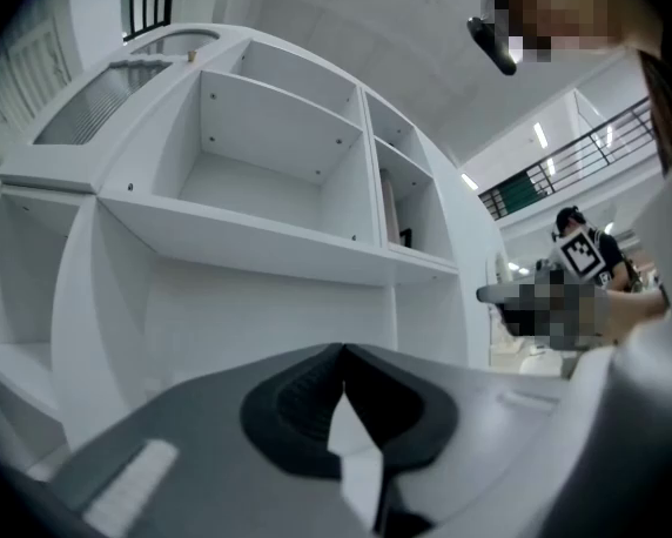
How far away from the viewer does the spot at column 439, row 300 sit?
47.5 centimeters
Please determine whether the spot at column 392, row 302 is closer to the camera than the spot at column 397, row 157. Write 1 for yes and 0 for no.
0
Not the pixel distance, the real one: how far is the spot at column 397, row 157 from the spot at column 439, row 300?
43.6 centimeters
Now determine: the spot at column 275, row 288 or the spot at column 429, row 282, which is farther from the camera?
The spot at column 429, row 282
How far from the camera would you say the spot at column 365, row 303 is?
57.3 centimeters
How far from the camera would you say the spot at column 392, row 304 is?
62.8 centimeters
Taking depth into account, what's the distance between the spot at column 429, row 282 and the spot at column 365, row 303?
21.3 centimeters
